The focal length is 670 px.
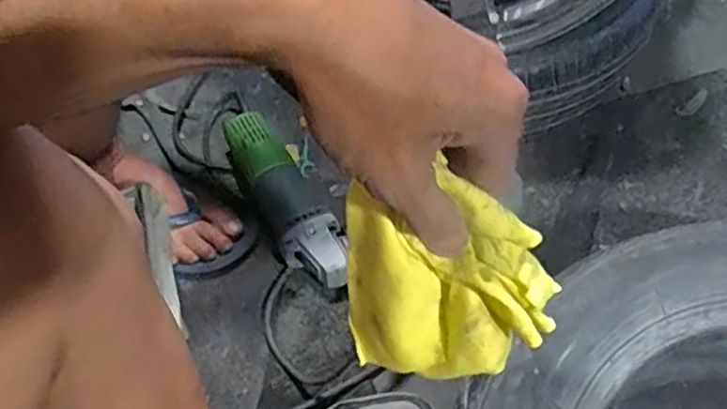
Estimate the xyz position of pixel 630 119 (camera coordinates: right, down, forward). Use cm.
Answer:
(34.0, -10.8, 85.5)

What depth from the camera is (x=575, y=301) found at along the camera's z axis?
0.54 metres

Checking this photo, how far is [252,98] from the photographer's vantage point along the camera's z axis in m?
0.89

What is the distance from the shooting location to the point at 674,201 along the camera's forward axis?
31.00 inches

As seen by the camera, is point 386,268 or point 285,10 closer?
point 285,10

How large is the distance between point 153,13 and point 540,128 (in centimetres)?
66.8

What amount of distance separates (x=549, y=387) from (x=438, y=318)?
0.733ft

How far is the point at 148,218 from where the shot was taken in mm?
622

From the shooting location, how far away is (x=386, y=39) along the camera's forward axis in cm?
20.8

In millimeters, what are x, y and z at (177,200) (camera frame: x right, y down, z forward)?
(-209, -5, 758)

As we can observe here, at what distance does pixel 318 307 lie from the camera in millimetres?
713

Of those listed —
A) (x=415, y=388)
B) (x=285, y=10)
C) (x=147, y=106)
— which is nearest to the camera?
(x=285, y=10)

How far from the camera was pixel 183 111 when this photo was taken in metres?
0.89

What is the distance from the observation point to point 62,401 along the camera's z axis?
0.31 meters

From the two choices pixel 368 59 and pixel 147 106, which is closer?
pixel 368 59

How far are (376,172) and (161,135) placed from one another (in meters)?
0.69

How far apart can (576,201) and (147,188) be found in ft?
1.55

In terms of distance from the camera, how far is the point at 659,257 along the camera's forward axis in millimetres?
558

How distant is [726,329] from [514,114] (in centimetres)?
41.2

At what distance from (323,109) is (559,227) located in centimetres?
60.4

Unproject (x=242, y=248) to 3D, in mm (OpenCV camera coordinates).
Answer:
(-136, 49, 757)

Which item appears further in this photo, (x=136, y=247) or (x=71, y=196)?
(x=136, y=247)

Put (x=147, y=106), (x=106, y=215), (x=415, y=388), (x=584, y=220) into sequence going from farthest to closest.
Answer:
(x=147, y=106) → (x=584, y=220) → (x=415, y=388) → (x=106, y=215)
